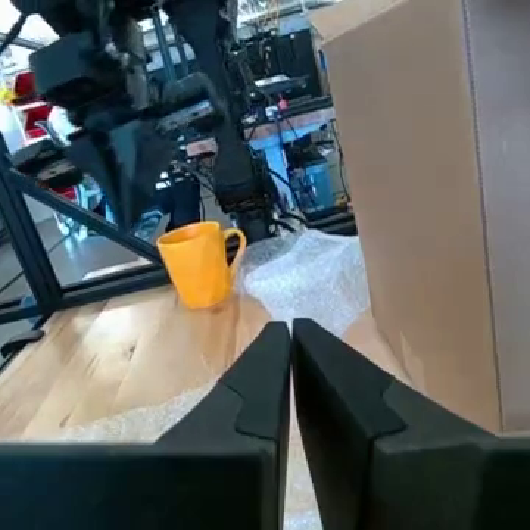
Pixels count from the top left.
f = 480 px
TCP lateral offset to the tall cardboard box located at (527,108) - 9.3 cm to the right
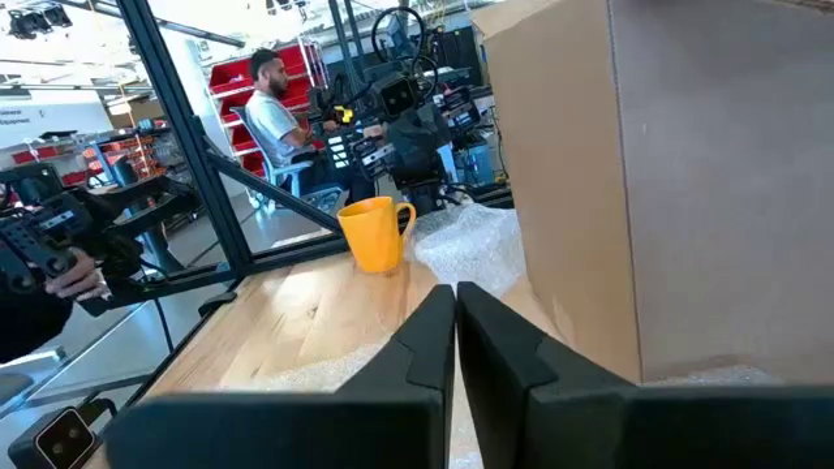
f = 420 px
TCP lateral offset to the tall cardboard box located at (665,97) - 9.3 cm to the right
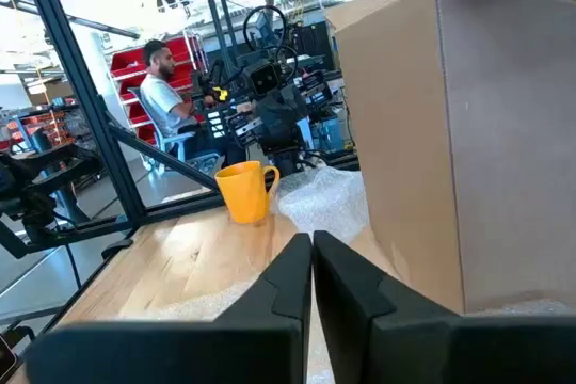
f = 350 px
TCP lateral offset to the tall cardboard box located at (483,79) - 9.3 cm to the right
